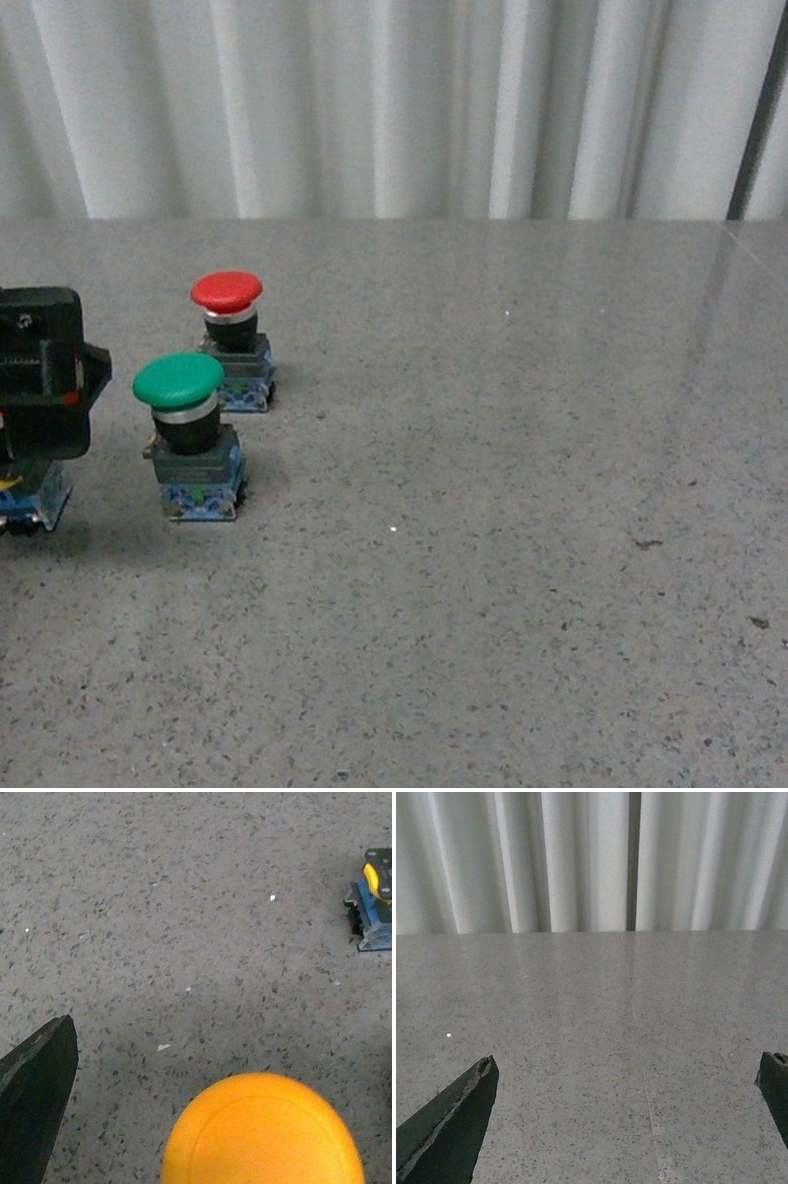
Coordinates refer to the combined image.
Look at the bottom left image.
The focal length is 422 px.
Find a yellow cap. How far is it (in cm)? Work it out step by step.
Position in the image: (262, 1131)
Edges: (173, 1128), (346, 1128)
Apparent size = 346 - 173 = 173 px
Physical size ≈ 3.4 cm
Depth = focal length · physical size / apparent size = 422 · 3.4 / 173 = 8.3 cm
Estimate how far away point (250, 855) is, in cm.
21.5
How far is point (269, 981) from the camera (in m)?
0.178
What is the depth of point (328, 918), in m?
0.197
